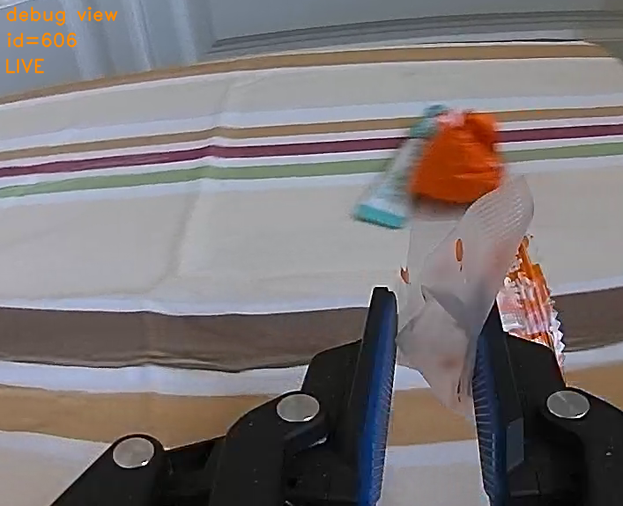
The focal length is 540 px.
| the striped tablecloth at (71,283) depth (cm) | 25.5 |
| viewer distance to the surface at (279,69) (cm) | 38.0 |
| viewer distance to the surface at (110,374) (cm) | 21.6 |
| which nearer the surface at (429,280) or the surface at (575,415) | surface at (575,415) |
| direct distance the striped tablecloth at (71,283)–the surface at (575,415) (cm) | 24.3 |
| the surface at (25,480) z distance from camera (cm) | 18.3 |
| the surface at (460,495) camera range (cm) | 16.2 |
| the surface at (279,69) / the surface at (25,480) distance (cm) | 31.5 |
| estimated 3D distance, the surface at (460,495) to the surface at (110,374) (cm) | 14.5 |
